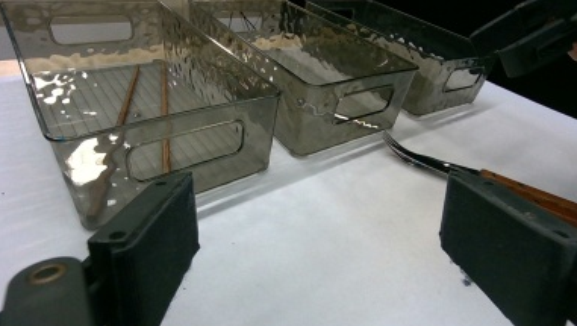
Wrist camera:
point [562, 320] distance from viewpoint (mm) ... 64
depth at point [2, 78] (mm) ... 357
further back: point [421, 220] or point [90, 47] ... point [90, 47]
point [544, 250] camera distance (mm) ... 63
